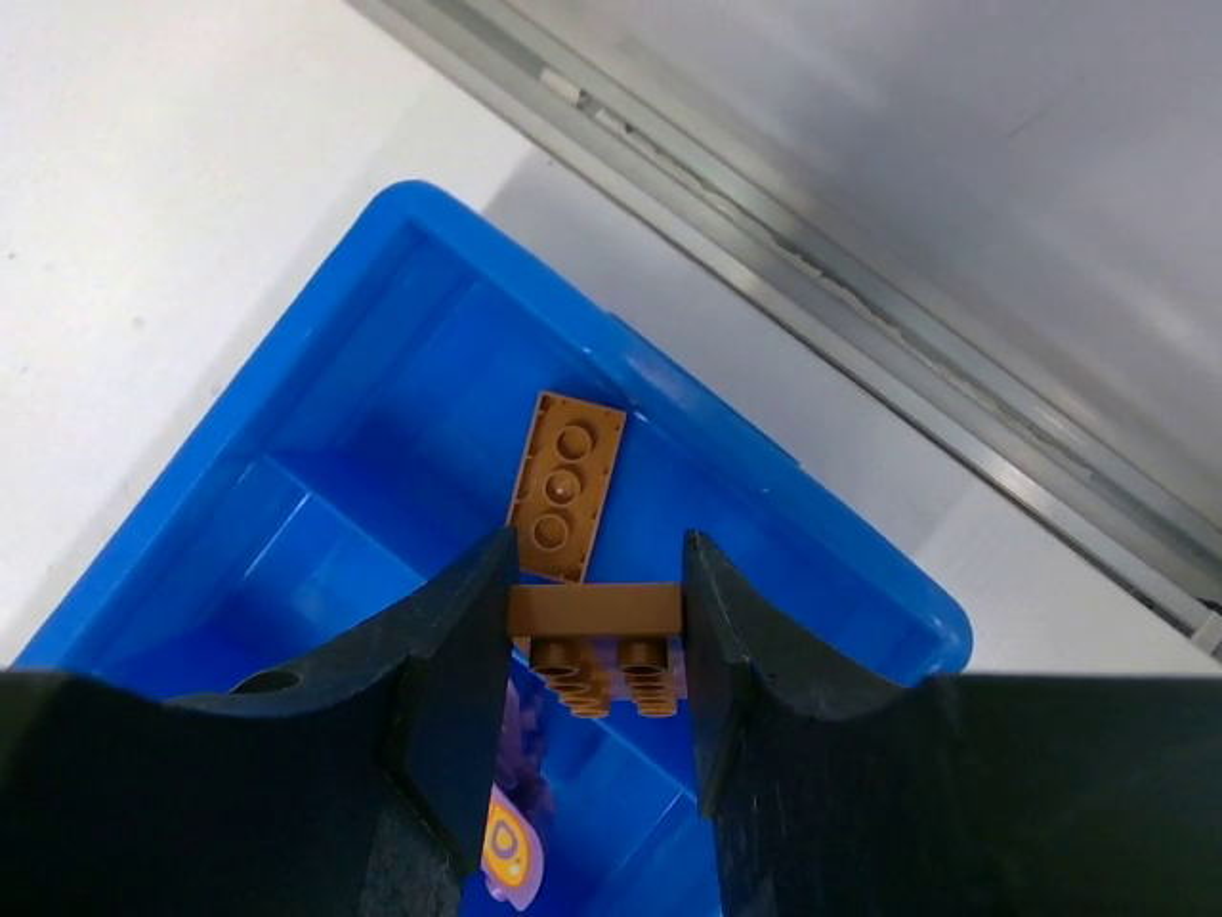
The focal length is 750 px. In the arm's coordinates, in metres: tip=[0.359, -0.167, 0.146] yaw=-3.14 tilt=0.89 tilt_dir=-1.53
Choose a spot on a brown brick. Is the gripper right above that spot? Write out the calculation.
Brown brick: pixel (596, 612)
Where the gripper would land: (630, 511)
Gap right in the picture ≈ 0.001 m
Gap up in the picture ≈ -0.009 m
Picture right, in the arm's axes = (cos(yaw), sin(yaw)) = (cos(-3.14), sin(-3.14)) = (-1.000, -0.002)
Picture up, in the arm's axes = (-sin(yaw), cos(yaw)) = (0.002, -1.000)
Move = gap right * picture right + gap up * picture up = 0.001 * (-1.000, -0.002) + (-0.009) * (0.002, -1.000) = (-0.001, 0.009) m
Target = tip + move = (0.359, -0.167) + (-0.001, 0.009) = (0.358, -0.158) m
Length of the move = sqrt((-0.001)^2 + 0.009^2) = 0.009 m
Lined up (within 0.02 m)? 0.009 < 0.02, so yes
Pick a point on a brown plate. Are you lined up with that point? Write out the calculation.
Brown plate: pixel (568, 480)
Where the gripper would land: (630, 511)
Gap right in the picture ≈ -0.022 m
Gap up in the picture ≈ 0.011 m
Picture right, in the arm's axes = (cos(yaw), sin(yaw)) = (cos(-3.14), sin(-3.14)) = (-1.000, -0.002)
Picture up, in the arm's axes = (-sin(yaw), cos(yaw)) = (0.002, -1.000)
Move = gap right * picture right + gap up * picture up = -0.022 * (-1.000, -0.002) + 0.011 * (0.002, -1.000) = (0.022, -0.011) m
Target = tip + move = (0.359, -0.167) + (0.022, -0.011) = (0.381, -0.178) m
Length of the move = sqrt(0.022^2 + (-0.011)^2) = 0.025 m
Lined up (within 0.02 m)? 0.025 >= 0.02, so no
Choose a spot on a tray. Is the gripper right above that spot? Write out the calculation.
Tray: pixel (384, 251)
Where the gripper would land: (630, 511)
Gap right in the picture ≈ -0.062 m
Gap up in the picture ≈ 0.073 m
Picture right, in the arm's axes = (cos(yaw), sin(yaw)) = (cos(-3.14), sin(-3.14)) = (-1.000, -0.002)
Picture up, in the arm's axes = (-sin(yaw), cos(yaw)) = (0.002, -1.000)
Move = gap right * picture right + gap up * picture up = -0.062 * (-1.000, -0.002) + 0.073 * (0.002, -1.000) = (0.062, -0.073) m
Target = tip + move = (0.359, -0.167) + (0.062, -0.073) = (0.421, -0.240) m
Length of the move = sqrt(0.062^2 + (-0.073)^2) = 0.096 m
Lined up (within 0.02 m)? 0.096 >= 0.02, so no
